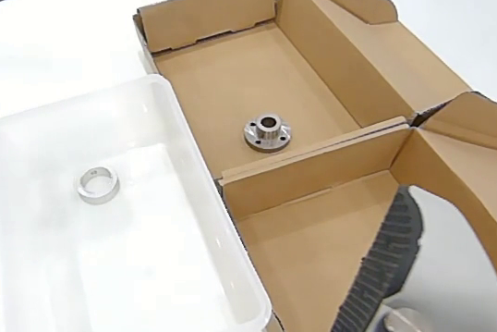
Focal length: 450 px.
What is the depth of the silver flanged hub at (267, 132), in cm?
53.8
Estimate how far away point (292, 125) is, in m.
0.55
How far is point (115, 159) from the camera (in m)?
0.55
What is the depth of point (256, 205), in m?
0.47
